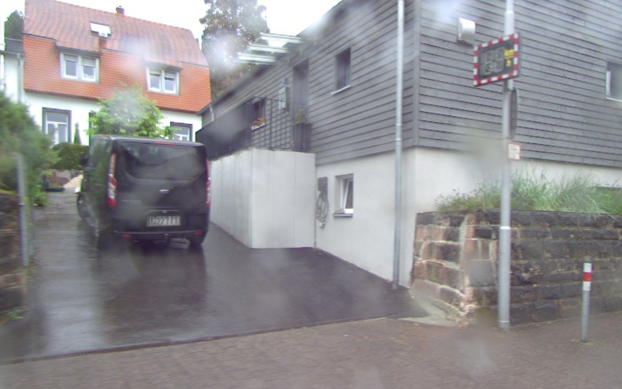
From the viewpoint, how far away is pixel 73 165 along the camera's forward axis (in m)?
18.9

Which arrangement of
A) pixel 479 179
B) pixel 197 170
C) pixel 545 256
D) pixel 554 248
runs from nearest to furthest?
pixel 545 256 → pixel 554 248 → pixel 479 179 → pixel 197 170

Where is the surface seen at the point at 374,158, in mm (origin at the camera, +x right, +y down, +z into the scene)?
(1091, -587, 8073)

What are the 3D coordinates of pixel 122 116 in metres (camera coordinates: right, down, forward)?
(-8.38, -3.30, 21.29)

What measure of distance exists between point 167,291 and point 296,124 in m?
4.16

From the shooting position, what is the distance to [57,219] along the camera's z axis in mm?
18734

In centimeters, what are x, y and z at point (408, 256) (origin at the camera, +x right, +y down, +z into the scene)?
(151, 93, 722)

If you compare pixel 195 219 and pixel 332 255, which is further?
pixel 332 255

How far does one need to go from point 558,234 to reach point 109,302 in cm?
674

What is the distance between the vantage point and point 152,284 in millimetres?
8084

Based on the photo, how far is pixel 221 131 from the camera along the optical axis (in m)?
11.1

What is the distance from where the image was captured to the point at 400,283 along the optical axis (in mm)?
7430

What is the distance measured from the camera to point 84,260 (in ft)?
24.2

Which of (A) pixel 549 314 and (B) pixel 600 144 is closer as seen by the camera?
(A) pixel 549 314

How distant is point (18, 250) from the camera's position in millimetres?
5253

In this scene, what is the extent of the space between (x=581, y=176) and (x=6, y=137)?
8468 mm

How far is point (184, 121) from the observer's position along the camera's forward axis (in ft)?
102

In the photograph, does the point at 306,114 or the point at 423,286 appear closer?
the point at 423,286

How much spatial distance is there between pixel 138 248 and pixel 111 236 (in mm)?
471

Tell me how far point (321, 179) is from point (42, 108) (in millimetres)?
23467

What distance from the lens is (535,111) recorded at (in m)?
8.44

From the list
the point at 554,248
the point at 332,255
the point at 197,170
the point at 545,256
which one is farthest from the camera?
the point at 332,255

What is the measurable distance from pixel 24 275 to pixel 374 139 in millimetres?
5511
